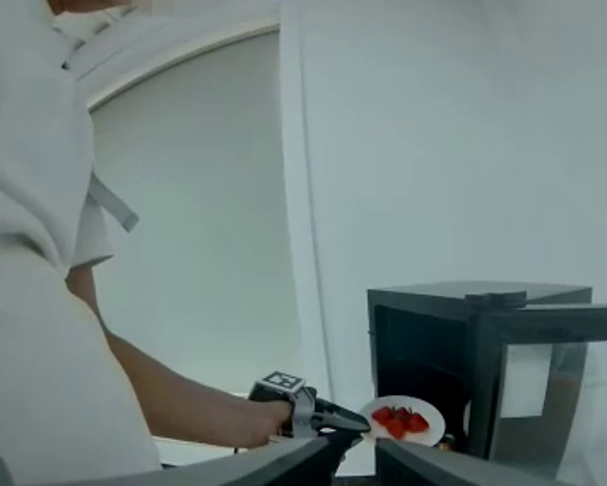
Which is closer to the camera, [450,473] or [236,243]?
[450,473]

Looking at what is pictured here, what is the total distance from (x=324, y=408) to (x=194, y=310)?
3.671 feet

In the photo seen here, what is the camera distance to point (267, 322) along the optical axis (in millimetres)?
1151

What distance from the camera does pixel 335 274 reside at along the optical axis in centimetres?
103.5

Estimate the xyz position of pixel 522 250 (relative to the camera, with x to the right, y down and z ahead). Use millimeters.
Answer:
(840, -19, 798)

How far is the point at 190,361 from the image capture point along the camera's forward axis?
1264 mm

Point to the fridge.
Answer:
(472, 344)

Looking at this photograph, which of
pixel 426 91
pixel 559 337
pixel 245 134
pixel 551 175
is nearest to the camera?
pixel 559 337

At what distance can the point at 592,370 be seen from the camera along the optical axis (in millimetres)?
175

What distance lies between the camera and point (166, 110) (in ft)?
4.87

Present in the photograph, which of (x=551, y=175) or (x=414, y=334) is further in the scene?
(x=551, y=175)

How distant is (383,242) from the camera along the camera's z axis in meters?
0.99

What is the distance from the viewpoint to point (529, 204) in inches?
31.78

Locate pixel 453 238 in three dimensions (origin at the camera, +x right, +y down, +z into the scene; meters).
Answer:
(0.571, -0.040, 0.902)

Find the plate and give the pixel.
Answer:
(430, 433)

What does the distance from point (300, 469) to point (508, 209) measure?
3.703 ft

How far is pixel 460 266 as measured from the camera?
34.62 inches

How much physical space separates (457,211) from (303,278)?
676 millimetres

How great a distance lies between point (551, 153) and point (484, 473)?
128.9cm
